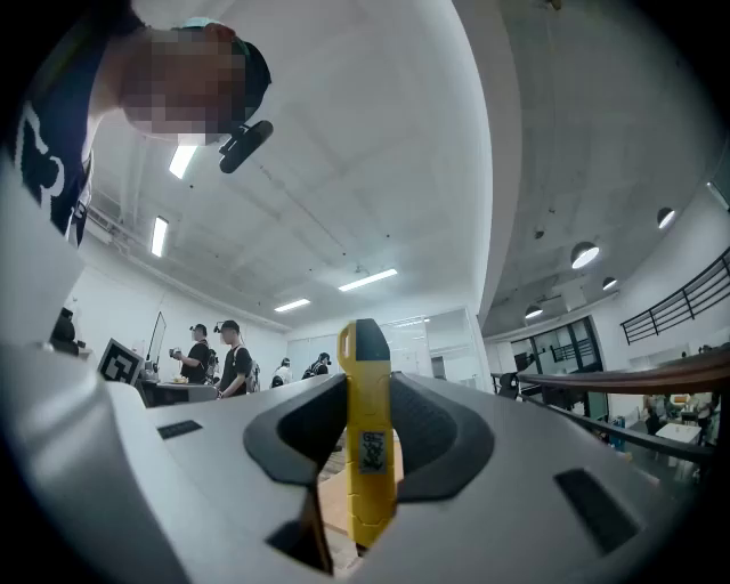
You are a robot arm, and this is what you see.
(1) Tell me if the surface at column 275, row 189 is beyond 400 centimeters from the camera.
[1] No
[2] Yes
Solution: [1] No
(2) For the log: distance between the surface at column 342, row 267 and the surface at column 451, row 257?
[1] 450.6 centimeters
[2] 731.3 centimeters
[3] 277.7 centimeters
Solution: [3] 277.7 centimeters
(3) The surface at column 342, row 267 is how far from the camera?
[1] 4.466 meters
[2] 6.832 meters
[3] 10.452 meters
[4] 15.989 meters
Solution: [1] 4.466 meters
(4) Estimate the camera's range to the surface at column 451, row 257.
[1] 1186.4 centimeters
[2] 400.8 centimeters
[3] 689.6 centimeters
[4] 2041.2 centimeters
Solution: [2] 400.8 centimeters
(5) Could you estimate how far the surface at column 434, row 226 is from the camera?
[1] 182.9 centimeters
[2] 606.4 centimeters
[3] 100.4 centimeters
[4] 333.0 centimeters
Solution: [4] 333.0 centimeters
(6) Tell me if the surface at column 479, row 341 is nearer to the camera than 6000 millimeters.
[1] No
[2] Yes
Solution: [2] Yes
